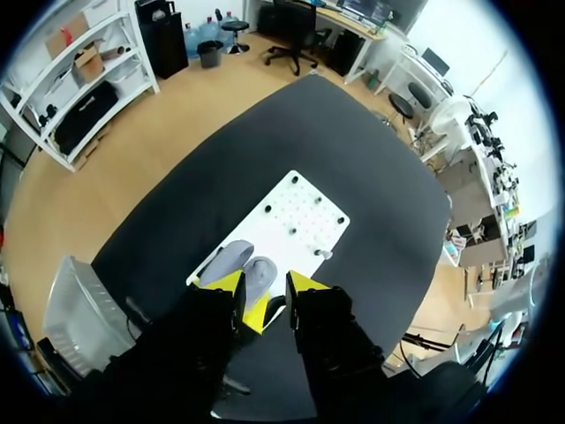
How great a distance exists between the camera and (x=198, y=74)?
4.704 feet

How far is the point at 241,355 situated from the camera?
258 mm

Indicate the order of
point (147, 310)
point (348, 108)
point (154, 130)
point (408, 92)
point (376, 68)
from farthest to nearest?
point (376, 68)
point (408, 92)
point (154, 130)
point (348, 108)
point (147, 310)

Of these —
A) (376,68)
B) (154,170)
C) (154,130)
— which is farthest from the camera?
(376,68)

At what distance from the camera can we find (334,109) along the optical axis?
1.492 ft

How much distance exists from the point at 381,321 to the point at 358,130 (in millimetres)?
487

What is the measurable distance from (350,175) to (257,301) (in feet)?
1.19

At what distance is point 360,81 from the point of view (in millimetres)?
1742

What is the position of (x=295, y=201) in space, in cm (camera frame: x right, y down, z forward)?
(4.4, -0.8, 35.2)

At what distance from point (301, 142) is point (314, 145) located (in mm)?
32

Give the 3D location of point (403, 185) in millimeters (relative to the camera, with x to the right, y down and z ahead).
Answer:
(360, -57, 416)

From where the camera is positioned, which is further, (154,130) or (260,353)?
(154,130)

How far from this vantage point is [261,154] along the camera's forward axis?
380 millimetres

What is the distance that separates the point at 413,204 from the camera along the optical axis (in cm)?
40.5

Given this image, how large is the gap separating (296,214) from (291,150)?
143 millimetres

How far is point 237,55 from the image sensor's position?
62.84 inches

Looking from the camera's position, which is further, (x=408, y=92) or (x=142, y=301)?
(x=408, y=92)

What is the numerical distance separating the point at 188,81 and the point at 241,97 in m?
0.63

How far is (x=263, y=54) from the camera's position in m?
1.65

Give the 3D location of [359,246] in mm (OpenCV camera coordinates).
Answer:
(181, 85, 349)

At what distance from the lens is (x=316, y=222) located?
1.136 ft

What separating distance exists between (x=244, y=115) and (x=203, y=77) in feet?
5.17
